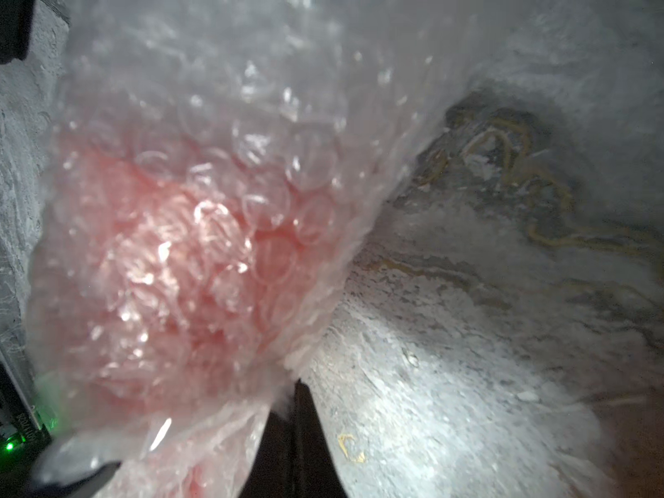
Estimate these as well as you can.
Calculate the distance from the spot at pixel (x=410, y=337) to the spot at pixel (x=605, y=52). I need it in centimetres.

Close to 11.2 centimetres.

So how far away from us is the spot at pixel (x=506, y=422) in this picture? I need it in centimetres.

Its depth is about 11.6 centimetres.

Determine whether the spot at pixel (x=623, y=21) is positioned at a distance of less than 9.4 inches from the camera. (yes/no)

Yes

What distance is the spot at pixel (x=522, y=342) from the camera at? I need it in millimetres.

About 113 millimetres from the camera.

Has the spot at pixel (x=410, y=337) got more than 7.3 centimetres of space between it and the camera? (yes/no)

Yes

